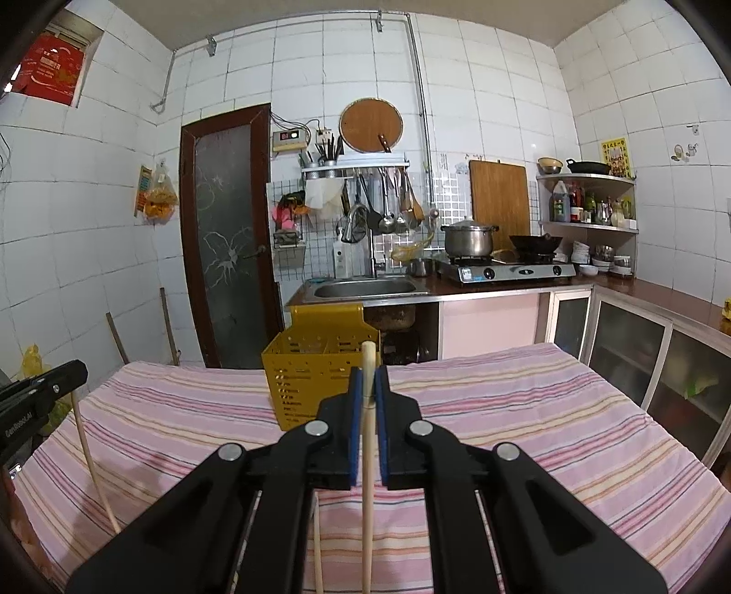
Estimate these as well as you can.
The image puts the spot at pixel column 341, row 215 at a depth of 4.9 ft.
From the viewpoint of this photo, the spot at pixel column 246, row 347 is 5.8 ft away.
The spot at pixel column 561, row 329 sits 3.9 ft from the camera.
The estimated depth of the spot at pixel column 518, row 175 from the camera is 5.0 ft.
The straight-line distance between the spot at pixel column 518, row 175 and the spot at pixel column 478, row 169 is 1.0 ft.
The spot at pixel column 478, row 169 is at a depth of 5.0 ft.
The camera's distance to the spot at pixel column 475, row 343 comes out to 4.0 ft.
